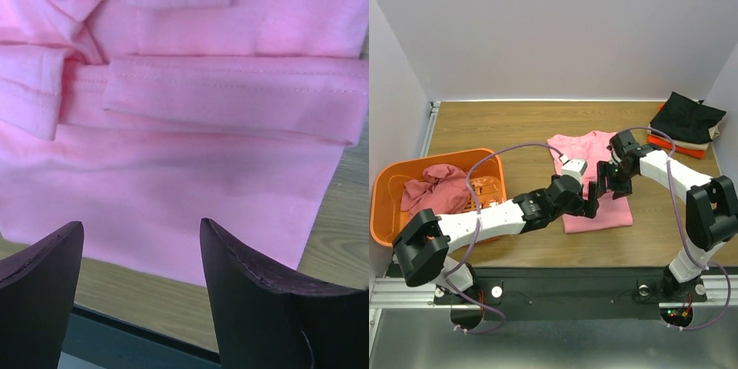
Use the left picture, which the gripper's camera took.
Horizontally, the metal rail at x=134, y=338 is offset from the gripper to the left.
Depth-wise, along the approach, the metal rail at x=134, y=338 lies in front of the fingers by 1.0cm.
